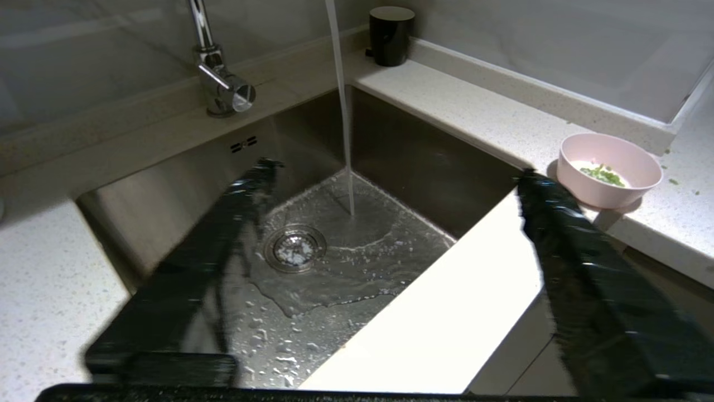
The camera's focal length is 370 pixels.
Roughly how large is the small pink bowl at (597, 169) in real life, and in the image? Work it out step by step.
True size ≈ 12.1 cm
Edges: (558, 160), (656, 184)
Size in pixels = √((656 - 558)² + (184 - 160)²) = 101 px
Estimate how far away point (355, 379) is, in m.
0.31
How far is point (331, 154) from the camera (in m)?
0.79
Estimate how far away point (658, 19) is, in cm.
49.2
